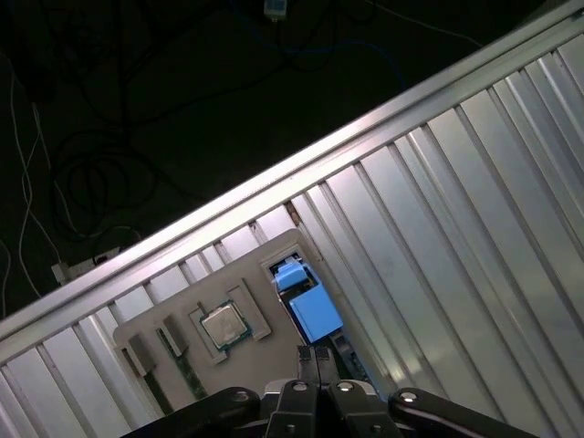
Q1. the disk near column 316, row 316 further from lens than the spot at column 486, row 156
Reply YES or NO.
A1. NO

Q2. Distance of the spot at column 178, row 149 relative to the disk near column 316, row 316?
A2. The distance is about 108.6 centimeters.

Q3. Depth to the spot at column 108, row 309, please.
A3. 35.0 centimeters from the camera.

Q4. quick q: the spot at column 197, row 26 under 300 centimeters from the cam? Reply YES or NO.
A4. YES

